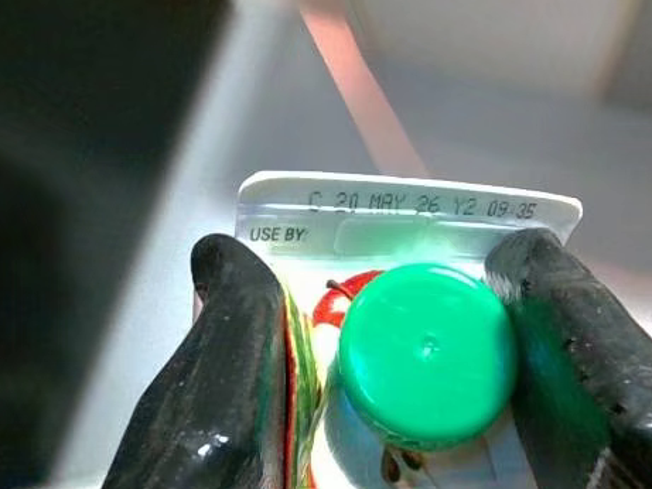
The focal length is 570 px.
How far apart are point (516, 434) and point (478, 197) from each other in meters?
0.041

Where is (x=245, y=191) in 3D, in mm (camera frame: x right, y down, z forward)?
(-14, -9, 97)

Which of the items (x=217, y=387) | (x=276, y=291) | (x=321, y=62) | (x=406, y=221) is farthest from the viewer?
(x=321, y=62)

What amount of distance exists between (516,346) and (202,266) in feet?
0.161

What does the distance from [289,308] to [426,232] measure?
0.108 ft

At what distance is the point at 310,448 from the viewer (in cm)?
8.6

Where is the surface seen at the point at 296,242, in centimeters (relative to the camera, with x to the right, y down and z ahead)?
(-0.5, 0.0, 10.4)

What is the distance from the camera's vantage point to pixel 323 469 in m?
0.087

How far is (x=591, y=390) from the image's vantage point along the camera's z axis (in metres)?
0.060

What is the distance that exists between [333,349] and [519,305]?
0.029 metres

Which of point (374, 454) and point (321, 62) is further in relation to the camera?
point (321, 62)

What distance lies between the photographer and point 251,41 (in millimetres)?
789

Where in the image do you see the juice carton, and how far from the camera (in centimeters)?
(423, 462), 8.7 centimeters

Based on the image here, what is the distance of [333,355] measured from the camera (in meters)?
0.090

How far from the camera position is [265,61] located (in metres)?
0.777

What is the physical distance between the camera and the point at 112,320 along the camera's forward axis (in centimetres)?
76.6

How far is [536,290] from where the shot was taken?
8.1cm

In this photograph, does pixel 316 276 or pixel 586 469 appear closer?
pixel 586 469
